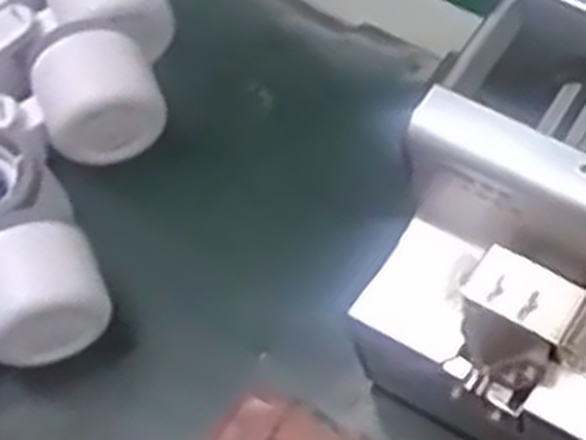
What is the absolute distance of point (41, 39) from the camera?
599 millimetres

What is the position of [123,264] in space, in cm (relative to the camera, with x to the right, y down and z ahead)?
(-8.1, 2.2, 58.6)

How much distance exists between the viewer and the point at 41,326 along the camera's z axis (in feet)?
1.767

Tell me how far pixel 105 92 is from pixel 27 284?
112 mm

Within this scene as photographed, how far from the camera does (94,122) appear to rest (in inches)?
23.37

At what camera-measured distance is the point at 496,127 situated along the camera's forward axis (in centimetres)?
42.0

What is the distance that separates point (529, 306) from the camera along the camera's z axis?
431mm

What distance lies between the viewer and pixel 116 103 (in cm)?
59.4

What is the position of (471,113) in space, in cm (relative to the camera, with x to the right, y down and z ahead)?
(6.7, -4.0, 42.2)

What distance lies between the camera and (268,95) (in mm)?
621

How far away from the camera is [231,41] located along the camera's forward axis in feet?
2.073

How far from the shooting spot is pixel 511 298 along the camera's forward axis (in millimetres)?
434

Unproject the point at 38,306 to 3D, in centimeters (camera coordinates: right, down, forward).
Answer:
(-11.0, 3.9, 53.2)

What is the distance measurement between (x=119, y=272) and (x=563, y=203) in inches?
10.00
